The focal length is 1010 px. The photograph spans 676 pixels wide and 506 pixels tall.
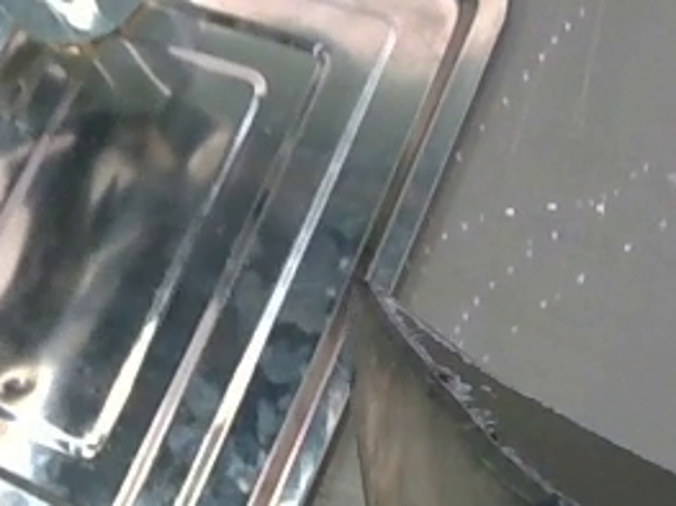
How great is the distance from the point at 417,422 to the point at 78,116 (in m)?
0.37

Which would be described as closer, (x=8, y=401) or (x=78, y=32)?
(x=8, y=401)

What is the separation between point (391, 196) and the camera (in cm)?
41.5

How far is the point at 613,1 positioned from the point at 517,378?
0.16 meters

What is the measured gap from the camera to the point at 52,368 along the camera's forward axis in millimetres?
413

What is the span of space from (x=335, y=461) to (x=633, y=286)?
128 mm

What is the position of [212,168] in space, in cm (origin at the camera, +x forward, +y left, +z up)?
(43.0, 5.4, 3.6)

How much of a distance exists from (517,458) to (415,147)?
0.33 m

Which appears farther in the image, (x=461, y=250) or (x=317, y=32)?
(x=317, y=32)

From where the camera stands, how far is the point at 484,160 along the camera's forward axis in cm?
41.5

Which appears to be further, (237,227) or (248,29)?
(248,29)

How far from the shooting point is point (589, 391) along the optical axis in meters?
0.38

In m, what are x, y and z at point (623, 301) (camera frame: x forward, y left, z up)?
(0.392, -0.104, -0.017)

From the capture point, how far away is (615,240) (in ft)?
1.31

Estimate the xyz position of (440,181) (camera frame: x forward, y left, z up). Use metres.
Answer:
(0.413, -0.040, 0.029)

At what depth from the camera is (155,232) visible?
424mm

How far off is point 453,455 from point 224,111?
354mm

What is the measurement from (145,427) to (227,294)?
0.06 meters

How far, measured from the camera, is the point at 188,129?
437 millimetres

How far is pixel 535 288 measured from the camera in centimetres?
39.7

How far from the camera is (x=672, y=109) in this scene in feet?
1.35
